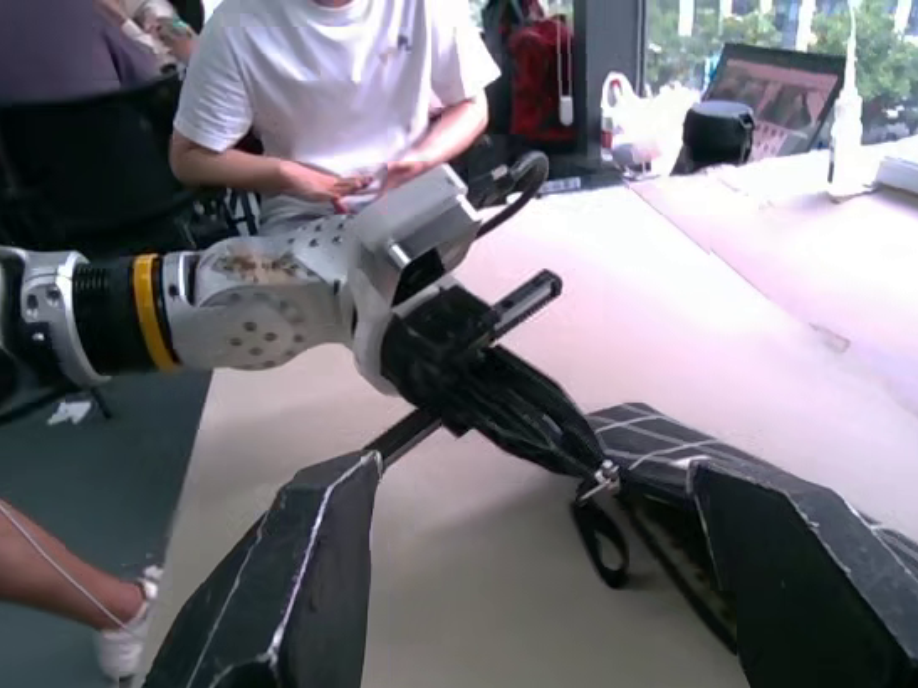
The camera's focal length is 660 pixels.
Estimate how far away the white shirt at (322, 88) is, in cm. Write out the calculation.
Physical size: about 46.3 cm
Edges: (183, 88), (484, 88)
Size in the image = 484 - 183 = 301 px
Distance = focal length * physical size / size in the image = 660 * 46.3 / 301 = 101.5 cm
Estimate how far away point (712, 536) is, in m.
0.097
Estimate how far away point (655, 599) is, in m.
0.263
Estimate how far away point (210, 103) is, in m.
0.976
